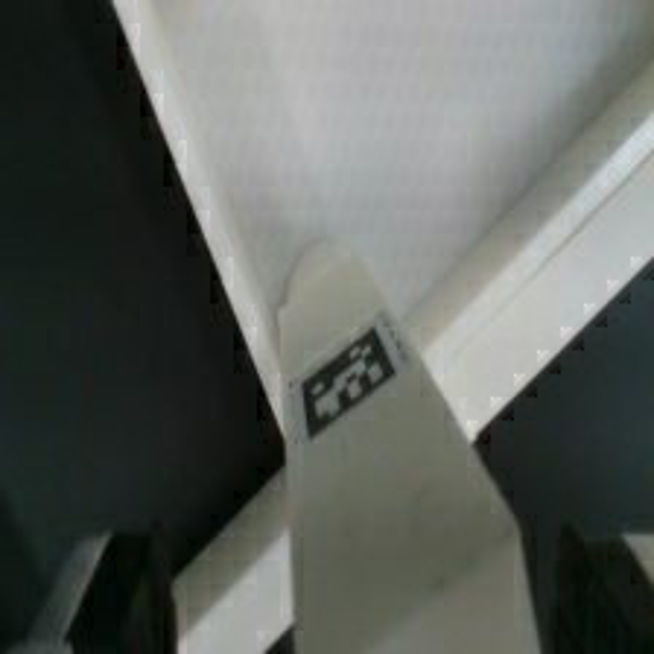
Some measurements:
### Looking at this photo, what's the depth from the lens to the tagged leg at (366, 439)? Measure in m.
0.087 metres.

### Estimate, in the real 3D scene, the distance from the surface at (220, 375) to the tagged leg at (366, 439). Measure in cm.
It comes to 11.2 centimetres.

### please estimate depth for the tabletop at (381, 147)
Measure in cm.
17.9 centimetres or so.

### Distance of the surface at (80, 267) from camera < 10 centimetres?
No.

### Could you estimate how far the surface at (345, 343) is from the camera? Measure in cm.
It's 11.9 centimetres away.

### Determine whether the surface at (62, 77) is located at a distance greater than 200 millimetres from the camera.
No.

